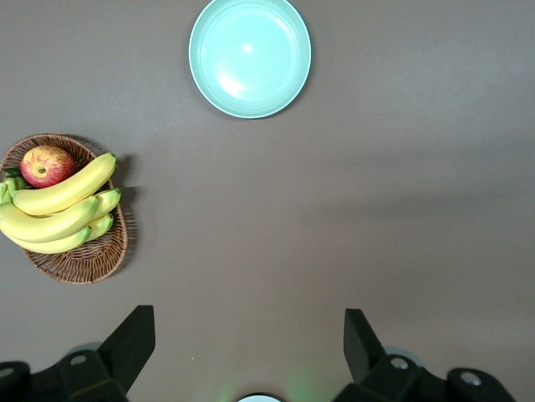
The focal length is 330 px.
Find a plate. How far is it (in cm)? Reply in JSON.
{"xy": [249, 45], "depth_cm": 53.6}
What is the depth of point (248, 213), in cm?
60.6
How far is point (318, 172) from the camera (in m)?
0.588
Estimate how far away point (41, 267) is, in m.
0.603
